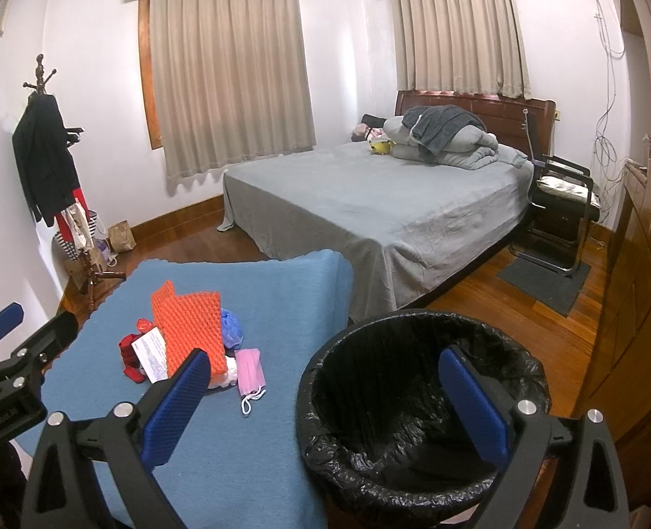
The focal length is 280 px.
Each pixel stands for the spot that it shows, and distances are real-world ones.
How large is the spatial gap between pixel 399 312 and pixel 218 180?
254.0 cm

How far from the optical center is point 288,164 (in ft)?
6.24

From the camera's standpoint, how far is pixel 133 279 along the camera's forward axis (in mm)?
686

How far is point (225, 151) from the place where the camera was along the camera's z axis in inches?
94.91

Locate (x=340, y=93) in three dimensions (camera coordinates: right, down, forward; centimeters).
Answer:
(17.6, -203.1, 290.4)

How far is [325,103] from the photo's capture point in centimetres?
284.7

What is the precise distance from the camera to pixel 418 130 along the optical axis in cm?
154.5

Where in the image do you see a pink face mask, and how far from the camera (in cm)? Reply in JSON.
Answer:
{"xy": [248, 369], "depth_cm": 38.5}

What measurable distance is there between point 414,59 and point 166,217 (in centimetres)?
302.0

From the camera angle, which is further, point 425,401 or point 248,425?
point 425,401

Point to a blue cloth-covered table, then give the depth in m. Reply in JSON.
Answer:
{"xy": [252, 460], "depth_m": 0.277}

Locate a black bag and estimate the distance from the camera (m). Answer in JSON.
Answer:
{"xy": [417, 395], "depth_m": 0.452}

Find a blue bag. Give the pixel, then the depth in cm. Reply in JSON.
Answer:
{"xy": [231, 328], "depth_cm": 44.0}

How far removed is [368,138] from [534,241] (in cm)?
217.1

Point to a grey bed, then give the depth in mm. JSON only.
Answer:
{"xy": [371, 202], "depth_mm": 1084}

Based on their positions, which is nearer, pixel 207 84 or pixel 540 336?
pixel 540 336

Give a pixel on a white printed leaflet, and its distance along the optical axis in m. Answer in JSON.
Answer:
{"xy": [152, 352], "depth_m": 0.361}

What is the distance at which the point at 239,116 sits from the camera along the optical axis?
2.33m

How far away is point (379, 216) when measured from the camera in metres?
0.97

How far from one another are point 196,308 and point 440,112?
177.7 cm

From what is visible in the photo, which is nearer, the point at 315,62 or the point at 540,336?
the point at 540,336

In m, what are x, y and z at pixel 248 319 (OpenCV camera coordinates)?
(-0.142, 0.102, 0.506)

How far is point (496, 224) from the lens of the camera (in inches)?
53.24
